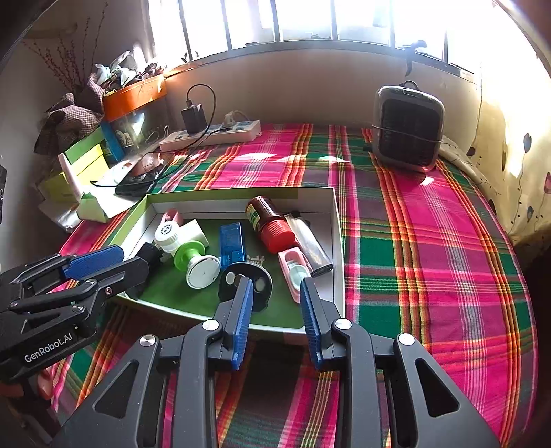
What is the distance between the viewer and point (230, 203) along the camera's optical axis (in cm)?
23.6

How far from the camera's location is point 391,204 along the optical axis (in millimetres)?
237

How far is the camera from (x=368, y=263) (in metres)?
0.184

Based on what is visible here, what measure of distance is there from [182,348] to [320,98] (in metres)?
0.544

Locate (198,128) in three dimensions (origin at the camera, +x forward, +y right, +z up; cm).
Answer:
(43.5, -17.9, 24.3)

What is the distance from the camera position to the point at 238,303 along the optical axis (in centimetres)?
9.3

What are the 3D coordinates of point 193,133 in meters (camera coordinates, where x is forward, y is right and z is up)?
(0.446, -0.196, 0.237)

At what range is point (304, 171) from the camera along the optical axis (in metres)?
0.304

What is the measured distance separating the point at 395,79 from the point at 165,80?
2.190 feet

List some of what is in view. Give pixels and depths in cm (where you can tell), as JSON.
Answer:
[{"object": "green-rimmed tray", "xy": [336, 241]}, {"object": "silver lighter", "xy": [310, 244], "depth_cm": 19.1}, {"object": "red-capped bottle", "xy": [272, 224], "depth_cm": 18.8}, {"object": "blue gadget", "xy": [230, 241], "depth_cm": 20.0}, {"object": "pink case", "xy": [293, 272], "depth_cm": 16.0}, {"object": "small grey heater", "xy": [408, 127], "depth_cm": 24.2}]

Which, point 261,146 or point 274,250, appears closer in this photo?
point 274,250

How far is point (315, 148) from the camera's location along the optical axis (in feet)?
1.186

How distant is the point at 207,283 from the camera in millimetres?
181

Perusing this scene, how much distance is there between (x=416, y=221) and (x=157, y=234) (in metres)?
0.285

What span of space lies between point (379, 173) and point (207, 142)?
0.359 m

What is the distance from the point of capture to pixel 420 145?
248mm

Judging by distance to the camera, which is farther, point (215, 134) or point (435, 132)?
point (215, 134)

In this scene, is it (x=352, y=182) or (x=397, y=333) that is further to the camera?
(x=352, y=182)
